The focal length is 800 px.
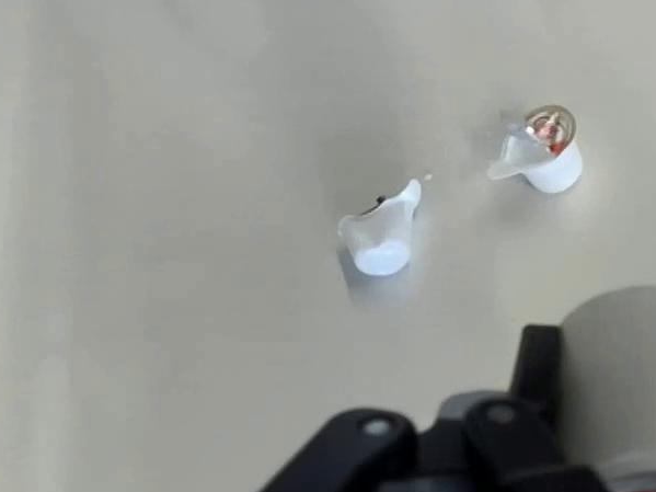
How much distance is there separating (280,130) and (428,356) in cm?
19.1

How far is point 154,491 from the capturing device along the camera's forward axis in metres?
0.393

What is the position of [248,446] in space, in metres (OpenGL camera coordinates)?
(-0.036, -0.093, -0.381)

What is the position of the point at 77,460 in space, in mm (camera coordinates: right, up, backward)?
(-123, -108, -426)

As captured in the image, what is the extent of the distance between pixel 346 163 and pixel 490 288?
126 millimetres

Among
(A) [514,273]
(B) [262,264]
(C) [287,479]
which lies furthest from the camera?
(B) [262,264]

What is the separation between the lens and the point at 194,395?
1.355 ft

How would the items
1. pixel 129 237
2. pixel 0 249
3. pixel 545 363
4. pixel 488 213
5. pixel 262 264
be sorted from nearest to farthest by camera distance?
1. pixel 545 363
2. pixel 488 213
3. pixel 262 264
4. pixel 129 237
5. pixel 0 249

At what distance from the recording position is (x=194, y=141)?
0.524 meters

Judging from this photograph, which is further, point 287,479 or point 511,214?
point 511,214

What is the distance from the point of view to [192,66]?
56.9 centimetres

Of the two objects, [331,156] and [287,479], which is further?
[331,156]

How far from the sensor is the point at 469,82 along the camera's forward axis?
443mm

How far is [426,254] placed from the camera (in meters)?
0.392

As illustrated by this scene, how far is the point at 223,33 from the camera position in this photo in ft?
1.883

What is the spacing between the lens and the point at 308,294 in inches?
16.30

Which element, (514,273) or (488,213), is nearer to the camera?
(514,273)

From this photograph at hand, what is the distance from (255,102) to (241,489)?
24.7cm

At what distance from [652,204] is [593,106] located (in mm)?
71

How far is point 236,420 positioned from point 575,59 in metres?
0.253

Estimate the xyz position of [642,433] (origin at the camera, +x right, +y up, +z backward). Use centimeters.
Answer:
(5.3, -3.2, -12.7)

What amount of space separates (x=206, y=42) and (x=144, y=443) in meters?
0.287

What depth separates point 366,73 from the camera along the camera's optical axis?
487 millimetres
